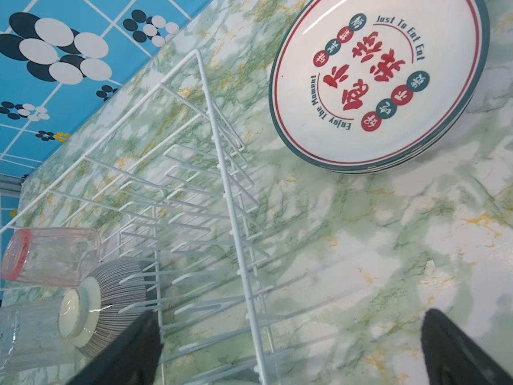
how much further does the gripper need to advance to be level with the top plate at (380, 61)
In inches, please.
9 in
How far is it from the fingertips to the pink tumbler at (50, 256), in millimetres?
445 mm
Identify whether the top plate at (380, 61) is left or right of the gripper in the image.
right
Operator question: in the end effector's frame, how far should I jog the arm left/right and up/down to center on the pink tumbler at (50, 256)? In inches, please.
left by 13 in; down by 8 in
